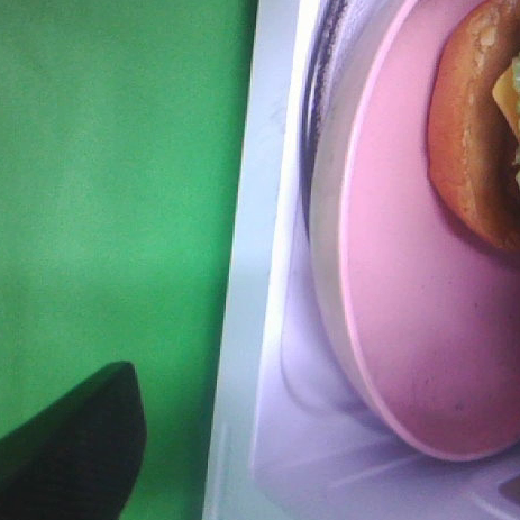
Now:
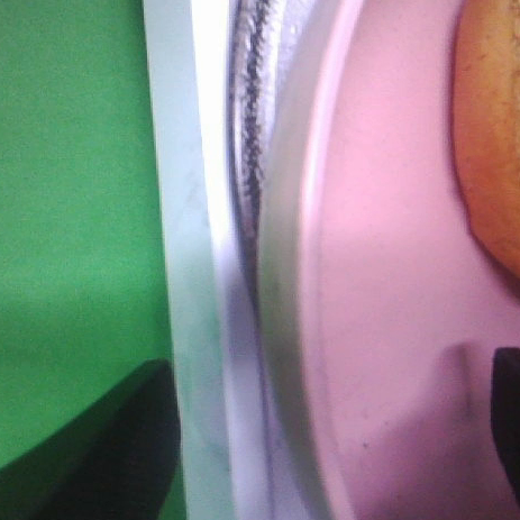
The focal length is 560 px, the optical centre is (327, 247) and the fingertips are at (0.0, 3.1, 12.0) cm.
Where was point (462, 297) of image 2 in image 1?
[419, 216]
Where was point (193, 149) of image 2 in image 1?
[282, 88]
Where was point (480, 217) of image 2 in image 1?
[435, 165]
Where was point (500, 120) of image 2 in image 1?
[457, 106]
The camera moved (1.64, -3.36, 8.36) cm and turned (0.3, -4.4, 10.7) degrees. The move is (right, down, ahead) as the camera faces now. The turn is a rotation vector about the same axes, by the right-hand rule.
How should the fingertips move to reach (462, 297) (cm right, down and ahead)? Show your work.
In image 1: (419, 216)
Lens distortion: small
Without the rotation = (419, 216) rotated by (-0.3, 4.4, -10.7) degrees = (456, 198)
Parallax in y = 198 − 297 = -99 px
Pixels from centre = 198 − 247 = -49 px
Depth = (focal length × move down − pixels from centre × move ahead) / parallax = (560 × (-3.36) − (-49) × 8.36) / (-99) = (-1881.6 − (-409.64)) / (-99) = -1471.96 / (-99) = 14.9 cm
Right of the camera = (x − centre x) × depth / focal length = (462 − 327) × 14.9 / 560 = 3.6 cm
Down from the camera = (y − centre y) × depth / focal length = (297 − 247) × 14.9 / 560 = 1.3 cm
From the fingertips = (right, down, depth) − fingertips = (3.6, 1.3, 14.9) − (0.0, 3.1, 12.0) = (3.6, -1.8, 2.9) cm
Is that point where the fingertips would close? no
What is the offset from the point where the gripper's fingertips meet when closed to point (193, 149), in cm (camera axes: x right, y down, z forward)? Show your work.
In image 1: (282, 88)
Lens distortion: small
Without the rotation = (282, 88) rotated by (-0.3, 4.4, -10.7) degrees = (297, 99)
Parallax in x = 297 − 193 = 104 px
Pixels from centre = 297 − 327 = -30 px
Depth = (focal length × move right − pixels from centre × move ahead) / parallax = (560 × 1.64 − (-30) × 8.36) / 104 = (918.4 − (-250.8)) / 104 = 1169.2 / 104 = 11.2 cm
Right of the camera = (x − centre x) × depth / focal length = (193 − 327) × 11.2 / 560 = -2.7 cm
Down from the camera = (y − centre y) × depth / focal length = (149 − 247) × 11.2 / 560 = -2.0 cm
From the fingertips = (right, down, depth) − fingertips = (-2.7, -2.0, 11.2) − (0.0, 3.1, 12.0) = (-2.7, -5.1, -0.8) cm
Is that point where the fingertips would close? no
